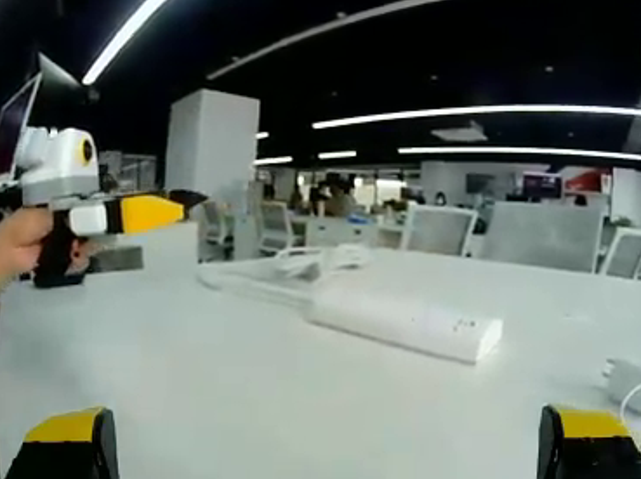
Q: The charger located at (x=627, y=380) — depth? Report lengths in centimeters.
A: The camera is 18.2 cm from the charger located at (x=627, y=380).
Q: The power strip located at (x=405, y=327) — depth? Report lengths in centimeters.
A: The camera is 34.6 cm from the power strip located at (x=405, y=327).
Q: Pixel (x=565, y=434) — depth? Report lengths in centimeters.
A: The camera is 7.1 cm from pixel (x=565, y=434).
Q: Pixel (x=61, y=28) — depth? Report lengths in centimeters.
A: The camera is 272.9 cm from pixel (x=61, y=28).
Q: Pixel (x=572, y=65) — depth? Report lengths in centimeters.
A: The camera is 290.2 cm from pixel (x=572, y=65).
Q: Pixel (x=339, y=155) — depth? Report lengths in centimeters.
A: The camera is 538.1 cm from pixel (x=339, y=155).
